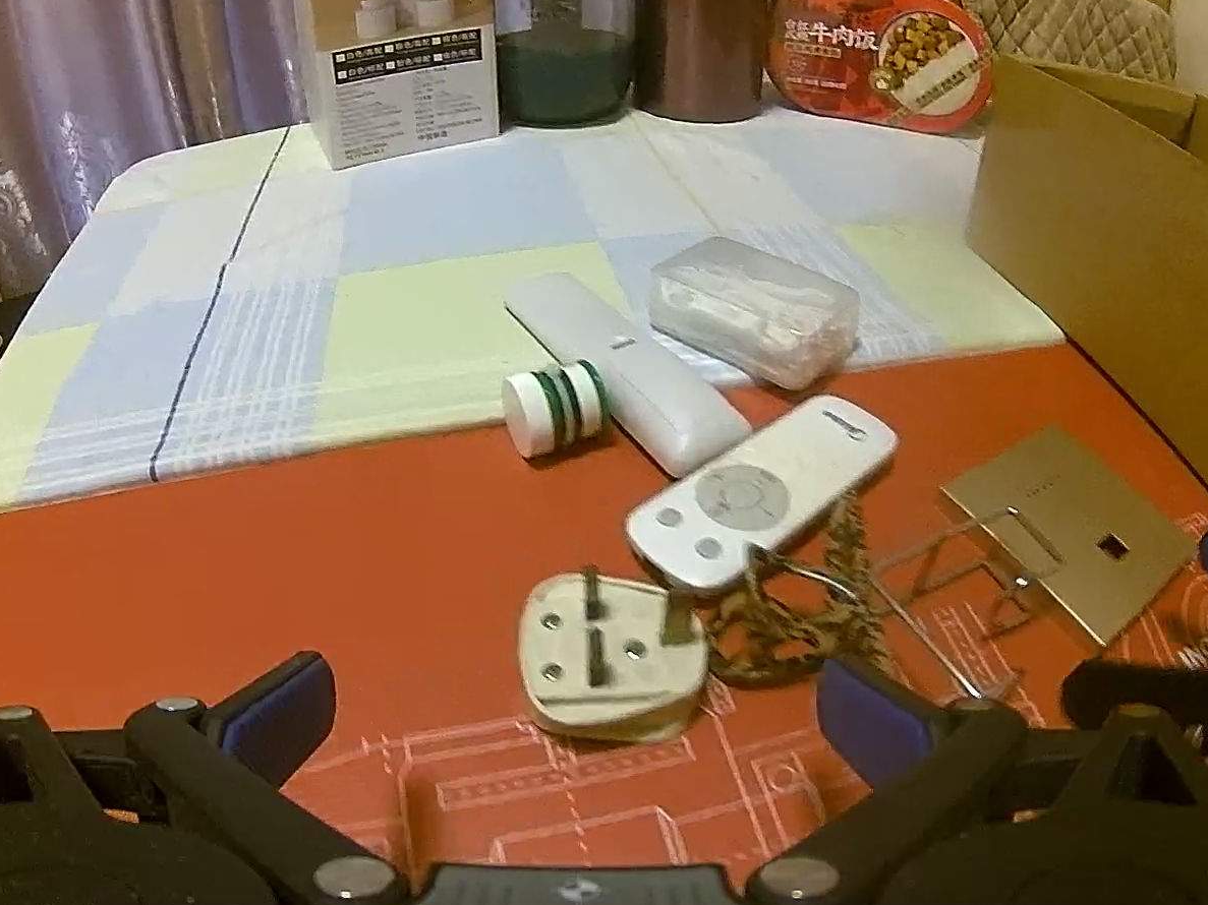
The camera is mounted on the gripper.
**Question:** Which edge should a side-to-side scan start from, left or right, if the white remote at (761, 506) is meant to come after the small green-banded cap at (555, 410)?
**Answer:** left

**Question:** Scanning the photo from the right edge inward, does the small green-banded cap at (555, 410) show up earlier than the white remote at (761, 506)?
**Answer:** no

